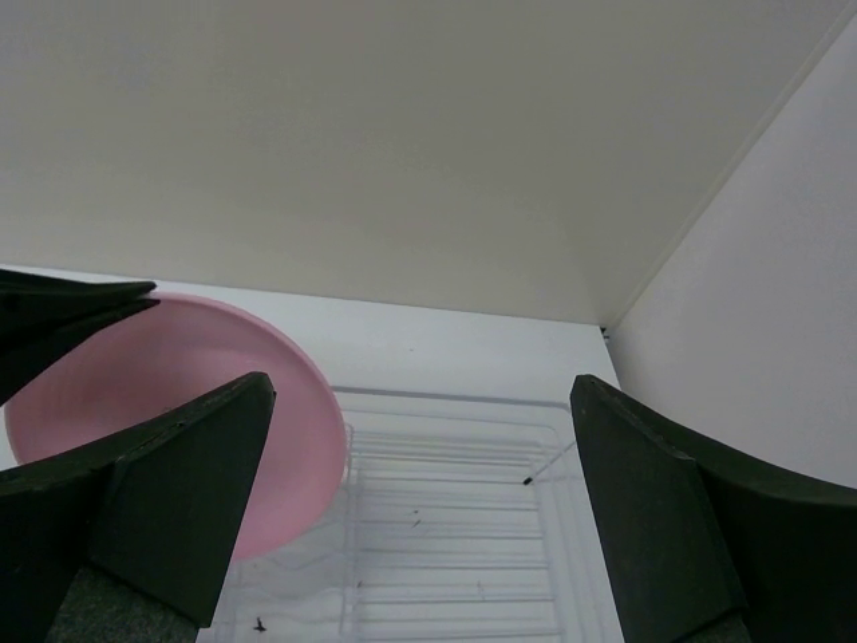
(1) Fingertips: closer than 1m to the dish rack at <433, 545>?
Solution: Yes.
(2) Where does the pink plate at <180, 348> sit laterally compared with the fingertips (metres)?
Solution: For the pink plate at <180, 348>: 0.148m to the left.
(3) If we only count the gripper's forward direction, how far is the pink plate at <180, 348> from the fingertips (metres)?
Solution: 0.101m more.
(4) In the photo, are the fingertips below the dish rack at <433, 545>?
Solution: No.
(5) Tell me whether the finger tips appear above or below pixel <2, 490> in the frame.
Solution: In the frame, the finger tips are above pixel <2, 490>.
